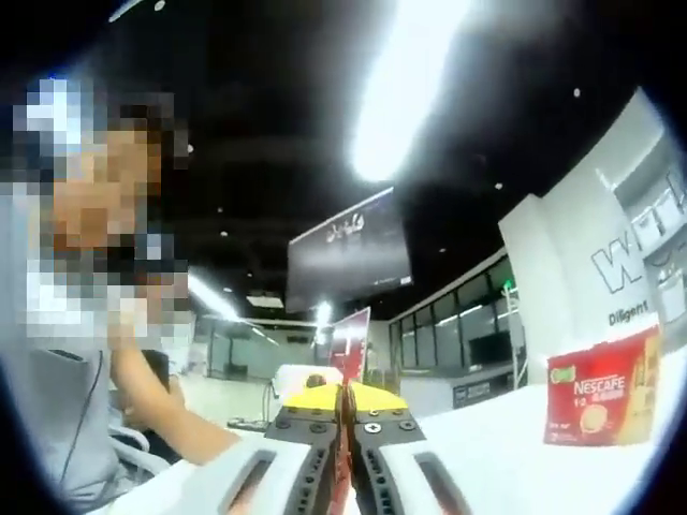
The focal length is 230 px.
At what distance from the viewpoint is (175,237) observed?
2727 mm

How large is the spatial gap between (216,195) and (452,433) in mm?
2784

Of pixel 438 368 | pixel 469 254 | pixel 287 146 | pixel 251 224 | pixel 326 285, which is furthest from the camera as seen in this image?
pixel 438 368

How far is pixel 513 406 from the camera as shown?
1.595ft

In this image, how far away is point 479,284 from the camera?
358.9 centimetres

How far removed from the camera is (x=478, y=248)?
3063 millimetres

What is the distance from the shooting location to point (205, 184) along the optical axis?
6.512 feet

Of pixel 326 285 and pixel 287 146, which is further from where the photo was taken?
pixel 287 146

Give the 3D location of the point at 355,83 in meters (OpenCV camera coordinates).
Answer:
(0.083, -1.404, 1.184)

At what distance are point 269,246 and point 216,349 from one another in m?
3.07

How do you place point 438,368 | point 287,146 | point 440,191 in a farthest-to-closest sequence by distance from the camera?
point 438,368 → point 440,191 → point 287,146

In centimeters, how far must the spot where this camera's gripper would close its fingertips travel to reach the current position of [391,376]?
547.2

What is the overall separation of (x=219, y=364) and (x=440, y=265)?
492.5 centimetres

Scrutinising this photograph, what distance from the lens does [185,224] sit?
8.298ft

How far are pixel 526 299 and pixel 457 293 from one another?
7.221 ft

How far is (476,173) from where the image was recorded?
1.85m

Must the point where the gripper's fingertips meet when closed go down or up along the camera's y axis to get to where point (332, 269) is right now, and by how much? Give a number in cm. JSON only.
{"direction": "up", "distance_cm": 8.6}

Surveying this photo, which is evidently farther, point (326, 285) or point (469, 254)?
point (469, 254)

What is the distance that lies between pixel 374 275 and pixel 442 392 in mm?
1805

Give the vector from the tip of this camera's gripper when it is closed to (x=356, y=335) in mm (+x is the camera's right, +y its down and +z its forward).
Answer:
(29, 129, 589)

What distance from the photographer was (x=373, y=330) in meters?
5.51

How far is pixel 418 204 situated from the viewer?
2350 mm

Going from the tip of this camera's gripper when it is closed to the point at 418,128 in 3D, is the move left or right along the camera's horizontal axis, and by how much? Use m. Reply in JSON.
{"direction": "right", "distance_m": 0.595}

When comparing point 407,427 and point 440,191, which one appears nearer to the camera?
point 407,427

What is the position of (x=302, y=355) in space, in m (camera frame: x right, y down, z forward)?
(-0.936, 1.726, 4.796)

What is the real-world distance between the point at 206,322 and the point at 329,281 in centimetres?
503.8

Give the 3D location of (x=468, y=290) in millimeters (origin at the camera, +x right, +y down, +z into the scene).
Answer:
(2354, 230, 3859)
